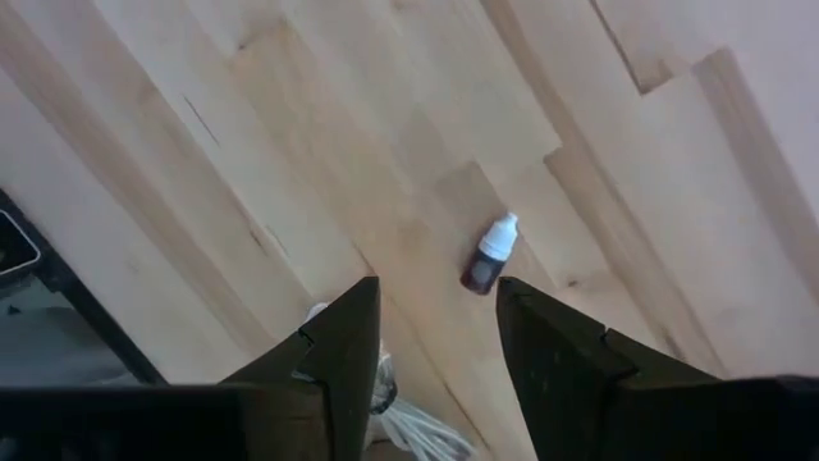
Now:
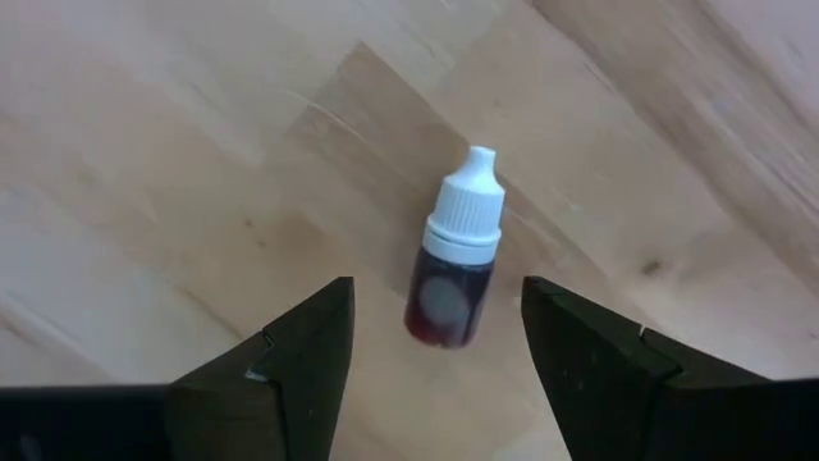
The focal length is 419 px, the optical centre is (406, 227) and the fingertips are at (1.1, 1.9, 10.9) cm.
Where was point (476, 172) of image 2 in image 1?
[508, 223]
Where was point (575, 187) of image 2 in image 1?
[546, 239]
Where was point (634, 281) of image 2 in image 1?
[565, 289]
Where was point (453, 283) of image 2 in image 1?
[487, 265]
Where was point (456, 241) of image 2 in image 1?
[494, 248]
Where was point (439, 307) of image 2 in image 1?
[479, 275]
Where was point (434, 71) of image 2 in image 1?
[501, 177]
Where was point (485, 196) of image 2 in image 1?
[509, 233]
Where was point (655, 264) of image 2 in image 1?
[574, 282]
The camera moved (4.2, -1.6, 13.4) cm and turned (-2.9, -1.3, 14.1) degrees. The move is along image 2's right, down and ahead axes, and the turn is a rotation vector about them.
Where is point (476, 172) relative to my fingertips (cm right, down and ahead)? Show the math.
In image 1: (508, 223)
Lens distortion: small
With the camera's turn undone = (508, 223) rotated by (2.9, 1.3, -14.1) degrees = (512, 176)
Shift in x = 512 − 476 = 36 px
Pixels from centre = 512 − 406 = 106 px
Depth = (focal length × move right − pixels from centre × move ahead) ÷ shift = (419 × 4.2 − 106 × 13.4) ÷ 36 = (1759.8 − 1420.4) ÷ 36 = 339.4 ÷ 36 = 9.4 cm
Right of the camera = (x − centre x) × depth ÷ focal length = (476 − 406) × 9.4 ÷ 419 = 1.6 cm
Down from the camera = (y − centre y) × depth ÷ focal length = (172 − 227) × 9.4 ÷ 419 = -1.2 cm
Offset = (right, down, depth) − fingertips = (1.6, -1.2, 9.4) − (1.1, 1.9, 10.9) = (0.5, -3.1, -1.5) cm
Between the fingers? no
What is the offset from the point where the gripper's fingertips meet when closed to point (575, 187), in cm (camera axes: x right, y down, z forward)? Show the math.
In image 1: (546, 239)
Lens distortion: small
With the camera's turn undone = (546, 239) rotated by (2.9, 1.3, -14.1) degrees = (553, 182)
Shift in x = 553 − 575 = -22 px
Pixels from centre = 553 − 406 = 147 px
Depth = (focal length × move right − pixels from centre × move ahead) ÷ shift = (419 × 4.2 − 147 × 13.4) ÷ (-22) = (1759.8 − 1969.8) ÷ (-22) = -210 ÷ (-22) = 9.5 cm
Right of the camera = (x − centre x) × depth ÷ focal length = (575 − 406) × 9.5 ÷ 419 = 3.8 cm
Down from the camera = (y − centre y) × depth ÷ focal length = (187 − 227) × 9.5 ÷ 419 = -0.9 cm
Offset = (right, down, depth) − fingertips = (3.8, -0.9, 9.5) − (1.1, 1.9, 10.9) = (2.7, -2.8, -1.4) cm
Between the fingers? no
